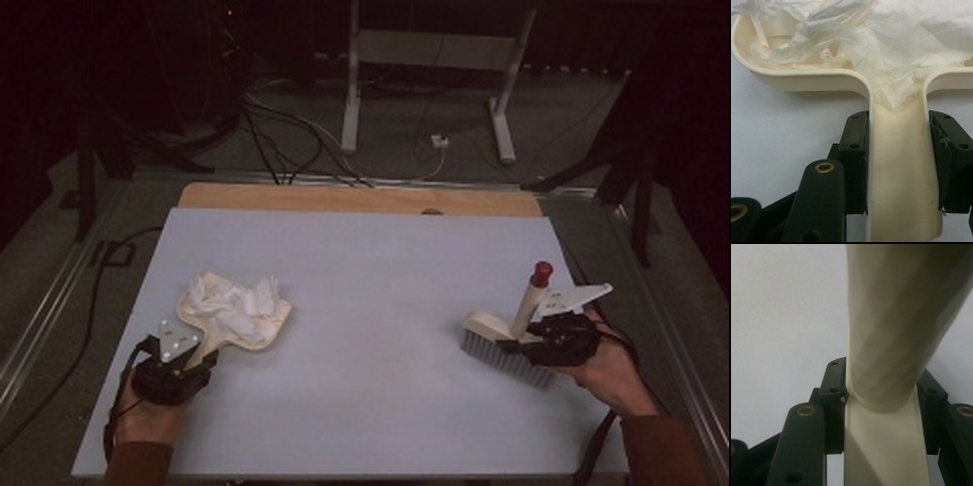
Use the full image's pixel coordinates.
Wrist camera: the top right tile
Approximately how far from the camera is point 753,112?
0.166 metres

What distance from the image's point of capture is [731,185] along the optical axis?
0.142 metres

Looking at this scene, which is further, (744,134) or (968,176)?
(744,134)

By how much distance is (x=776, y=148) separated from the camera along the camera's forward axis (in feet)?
0.489

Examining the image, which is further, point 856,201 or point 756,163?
point 756,163

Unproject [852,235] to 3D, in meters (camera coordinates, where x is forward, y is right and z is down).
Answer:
(0.100, 0.000, 0.049)

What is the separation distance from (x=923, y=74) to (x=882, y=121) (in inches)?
1.29

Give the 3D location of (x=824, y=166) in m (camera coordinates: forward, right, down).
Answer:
(0.072, -0.008, 0.014)

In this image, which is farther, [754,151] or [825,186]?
[754,151]

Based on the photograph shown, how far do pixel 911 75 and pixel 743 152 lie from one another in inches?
4.41

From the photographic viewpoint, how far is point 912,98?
0.115m

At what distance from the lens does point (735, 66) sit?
19.0 centimetres

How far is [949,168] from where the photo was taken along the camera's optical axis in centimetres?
7.0

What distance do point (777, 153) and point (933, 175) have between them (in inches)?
3.90

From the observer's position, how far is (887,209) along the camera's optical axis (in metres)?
0.088

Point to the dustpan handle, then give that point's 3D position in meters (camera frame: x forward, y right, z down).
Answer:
(898, 177), at (0.093, 0.019, 0.023)

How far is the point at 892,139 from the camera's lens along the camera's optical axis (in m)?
0.103

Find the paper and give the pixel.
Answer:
(907, 32)
